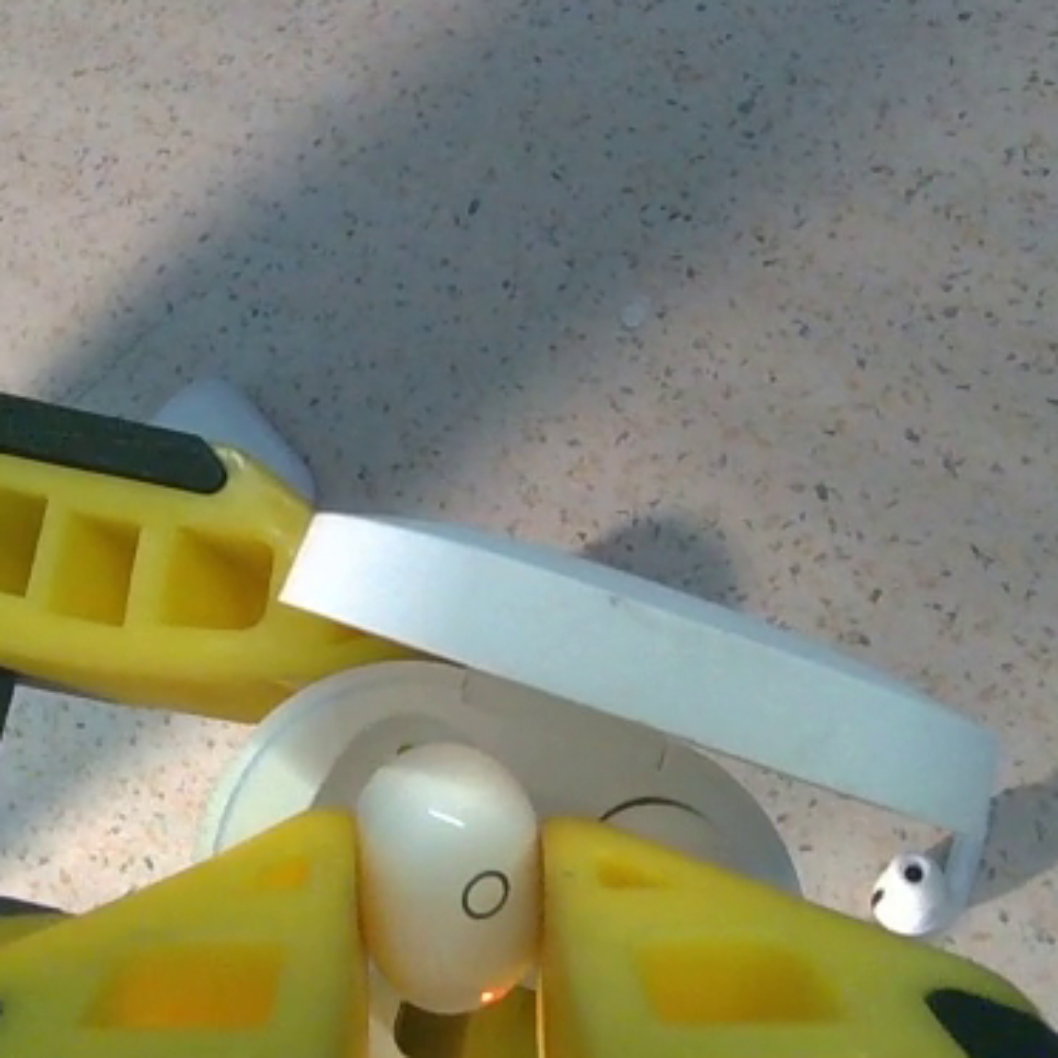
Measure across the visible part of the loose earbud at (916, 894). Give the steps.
Physical span: about 1.5 cm
Opposite edges: (875, 894), (948, 894)
Apparent span = 948 - 875 = 73 px
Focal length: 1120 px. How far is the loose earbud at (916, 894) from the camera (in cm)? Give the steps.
Depth = focal length * physical span / apparent span = 1120 * 1.5 / 73 = 23.0 cm
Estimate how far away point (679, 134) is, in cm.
32.9
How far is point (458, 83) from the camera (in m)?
0.360
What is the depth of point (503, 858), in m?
0.082
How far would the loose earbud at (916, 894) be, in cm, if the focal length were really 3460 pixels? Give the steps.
Depth = focal length * physical span / apparent span = 3460 * 1.5 / 73 = 71.1 cm
